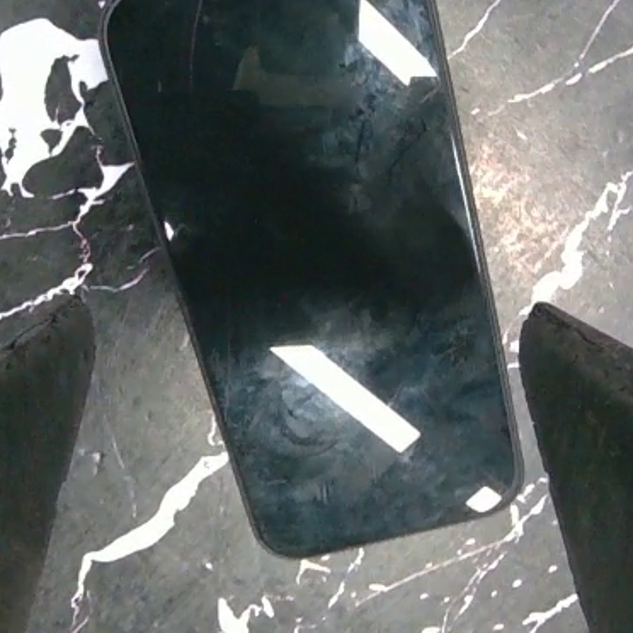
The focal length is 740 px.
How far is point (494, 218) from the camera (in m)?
0.177
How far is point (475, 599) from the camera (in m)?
0.203
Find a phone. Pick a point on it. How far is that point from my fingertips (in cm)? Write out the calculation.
Where the fingertips would meet: at (303, 319), depth ≈ 14.9 cm
Phone: at (276, 58), depth ≈ 15.6 cm
Ahead = object depth − fingertip depth = 15.6 − 14.9 = 0.7 cm
Right of the fingertips ≈ -0.6 cm
Down from the fingertips ≈ -5.4 cm
Total distance = √(ahead² + right² + down²) = √(0.7² + (-0.6)² + (-5.4)²) = 5.5 cm
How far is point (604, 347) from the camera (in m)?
0.116
